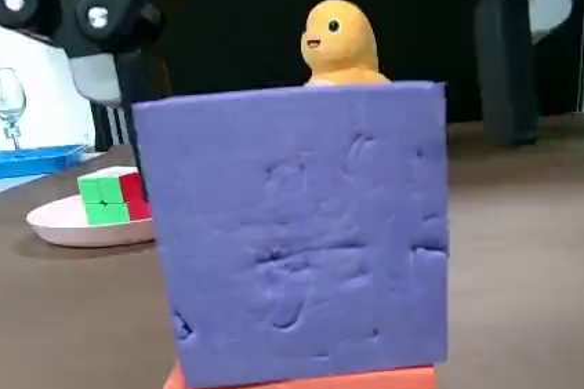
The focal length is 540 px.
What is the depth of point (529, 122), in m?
0.191
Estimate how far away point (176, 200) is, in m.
0.107
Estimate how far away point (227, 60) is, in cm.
126.2
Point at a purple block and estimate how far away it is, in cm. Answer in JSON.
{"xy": [298, 199], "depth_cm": 10.8}
